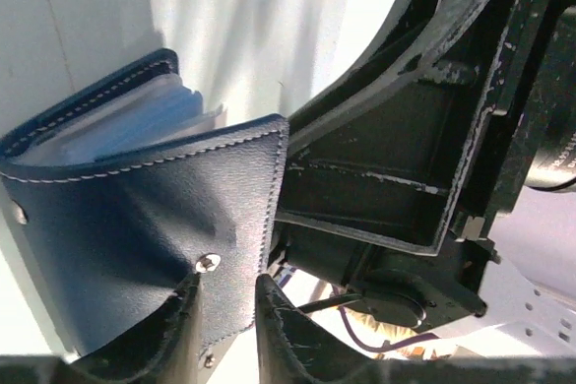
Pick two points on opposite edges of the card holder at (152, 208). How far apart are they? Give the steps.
Real size ≈ 8.2 cm
Edges: (40, 270), (285, 147)
Size in the image = √((285 - 40)² + (270 - 147)²) = 274 px
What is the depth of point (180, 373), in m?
0.077
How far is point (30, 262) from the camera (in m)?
0.129
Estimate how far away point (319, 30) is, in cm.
27.2
